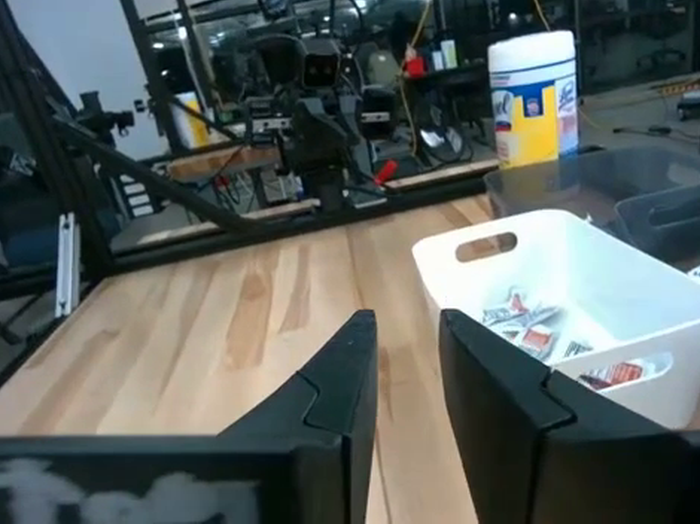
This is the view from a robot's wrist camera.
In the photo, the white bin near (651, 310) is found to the right of the gripper.
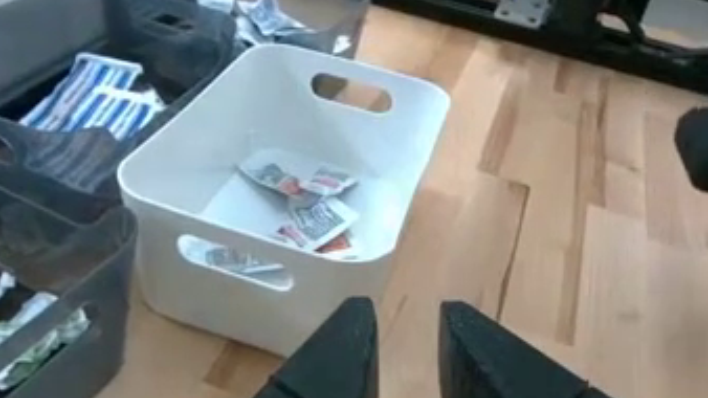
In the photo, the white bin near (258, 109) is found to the left of the gripper.
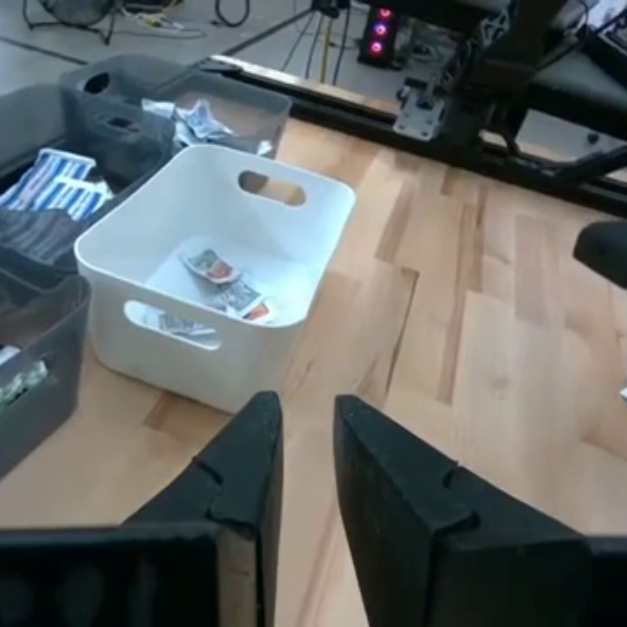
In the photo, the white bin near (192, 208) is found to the left of the gripper.
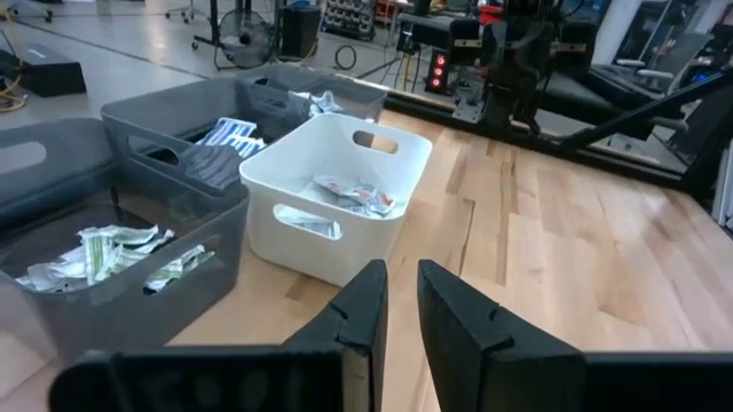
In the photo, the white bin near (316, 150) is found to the left of the gripper.
